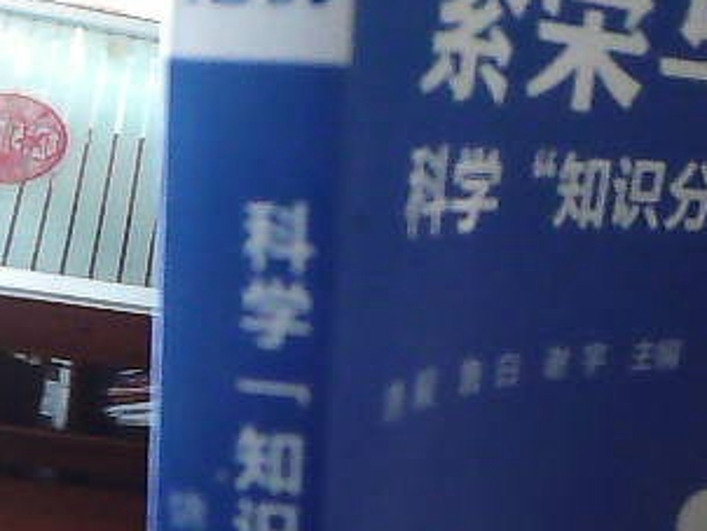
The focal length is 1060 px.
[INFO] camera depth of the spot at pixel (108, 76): 2626 millimetres
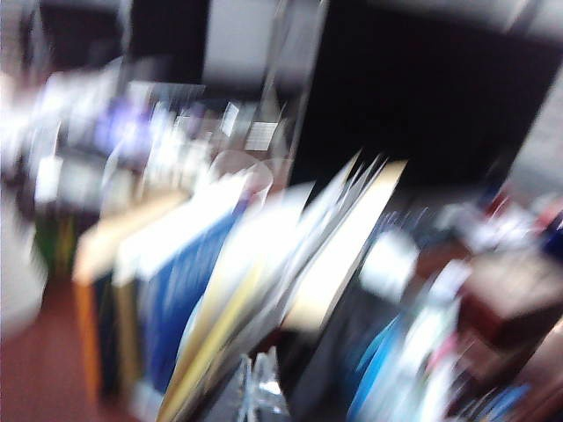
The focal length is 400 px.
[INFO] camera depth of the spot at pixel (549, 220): 1108 millimetres
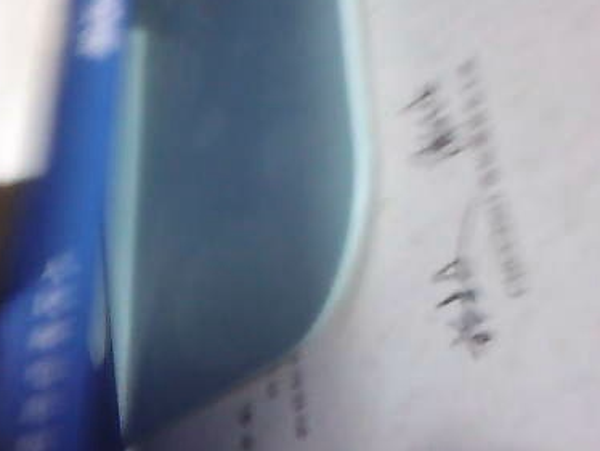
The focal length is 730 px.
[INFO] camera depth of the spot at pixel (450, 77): 172 millimetres
